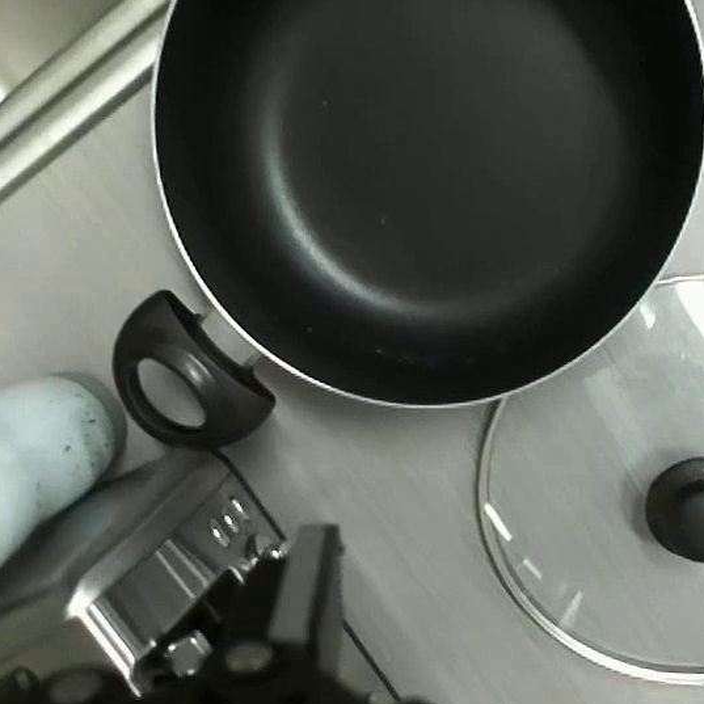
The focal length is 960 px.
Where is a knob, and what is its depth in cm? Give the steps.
Pixel: (702, 509)
Edge pixels: (702, 458), (702, 563)
Size in pixels = 563 − 458 = 105 px
Actual size ≈ 5.7 cm
Distance from the camera = focal length × actual size / size in pixels = 960 × 5.7 / 105 = 52.1 cm
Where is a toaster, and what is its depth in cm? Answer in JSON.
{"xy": [104, 567], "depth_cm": 48.1}
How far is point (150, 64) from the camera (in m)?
0.549
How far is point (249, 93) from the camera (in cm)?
53.0
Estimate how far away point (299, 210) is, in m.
0.556
